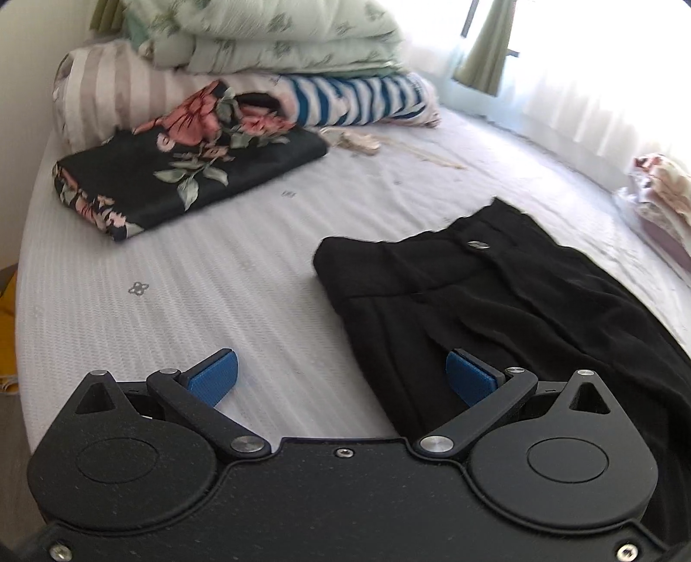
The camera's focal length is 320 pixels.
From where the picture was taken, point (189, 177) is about 25.1 cm away.
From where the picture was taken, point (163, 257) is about 19.8 cm away.
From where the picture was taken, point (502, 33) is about 109.7 cm away.
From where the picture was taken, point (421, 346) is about 17.9 cm away.
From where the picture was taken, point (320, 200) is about 30.7 cm away.
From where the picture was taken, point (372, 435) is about 14.2 cm away.
